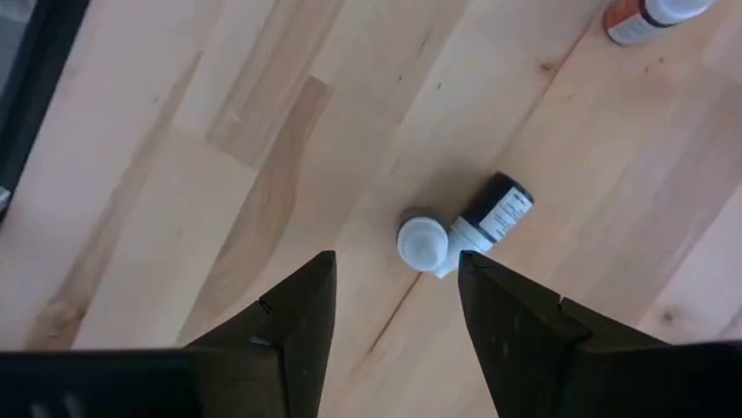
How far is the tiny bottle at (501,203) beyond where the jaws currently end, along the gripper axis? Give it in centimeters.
3.8
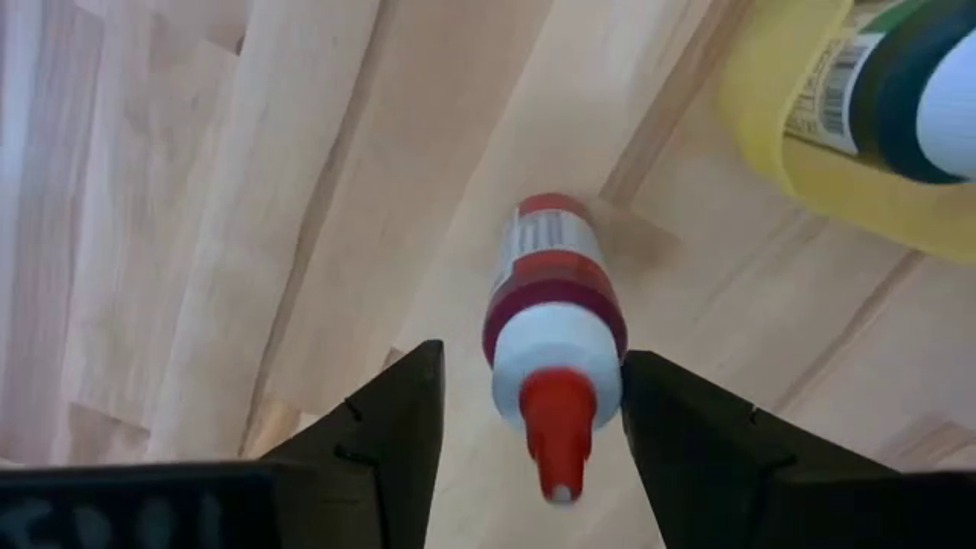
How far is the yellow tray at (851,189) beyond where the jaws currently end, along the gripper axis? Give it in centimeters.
4.0
